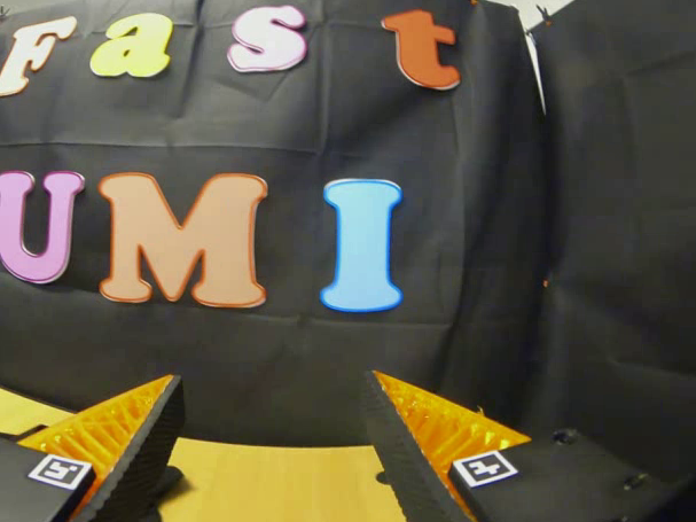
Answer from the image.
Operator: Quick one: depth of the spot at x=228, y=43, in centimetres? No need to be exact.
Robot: 58 centimetres
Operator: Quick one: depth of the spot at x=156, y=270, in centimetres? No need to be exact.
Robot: 54 centimetres
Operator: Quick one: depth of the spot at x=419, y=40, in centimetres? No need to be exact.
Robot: 66 centimetres
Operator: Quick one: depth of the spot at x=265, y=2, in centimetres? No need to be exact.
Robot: 60 centimetres
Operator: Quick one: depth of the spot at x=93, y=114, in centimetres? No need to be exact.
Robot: 53 centimetres
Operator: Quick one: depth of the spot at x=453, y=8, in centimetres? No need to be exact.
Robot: 69 centimetres
